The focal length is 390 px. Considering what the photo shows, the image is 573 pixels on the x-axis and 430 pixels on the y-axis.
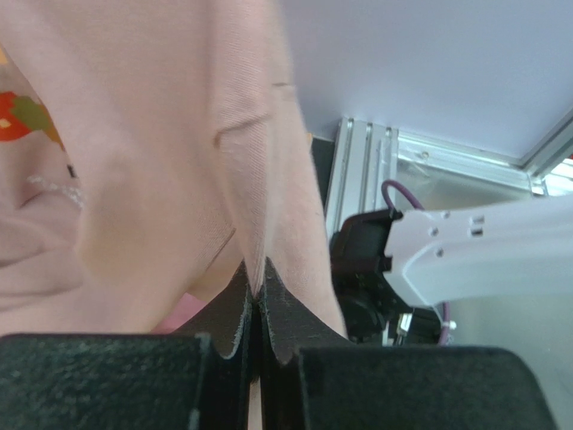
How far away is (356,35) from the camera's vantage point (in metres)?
0.501

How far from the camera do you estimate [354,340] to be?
0.339 metres

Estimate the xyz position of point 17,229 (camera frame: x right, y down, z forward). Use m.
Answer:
(-0.261, 0.014, 0.355)

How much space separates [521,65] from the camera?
49.6 cm

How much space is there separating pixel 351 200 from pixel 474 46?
0.777 ft

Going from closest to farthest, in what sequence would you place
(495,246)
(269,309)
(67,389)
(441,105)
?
(67,389)
(269,309)
(495,246)
(441,105)

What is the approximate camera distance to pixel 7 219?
1.159ft

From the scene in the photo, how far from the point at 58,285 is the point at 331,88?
1.442 ft

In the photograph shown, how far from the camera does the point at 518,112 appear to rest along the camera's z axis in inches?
21.69

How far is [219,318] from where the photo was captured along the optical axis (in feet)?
0.287

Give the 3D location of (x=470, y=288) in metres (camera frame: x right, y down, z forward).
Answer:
(0.126, 0.051, 0.274)

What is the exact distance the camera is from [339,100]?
58.9cm

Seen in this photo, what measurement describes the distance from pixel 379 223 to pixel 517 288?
107mm

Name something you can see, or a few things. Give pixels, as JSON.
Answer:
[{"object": "mauve fabric", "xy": [140, 134]}]

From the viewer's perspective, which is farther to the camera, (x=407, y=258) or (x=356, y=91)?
(x=356, y=91)

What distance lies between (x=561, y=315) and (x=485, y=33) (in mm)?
345

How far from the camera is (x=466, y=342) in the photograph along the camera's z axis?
0.440 m
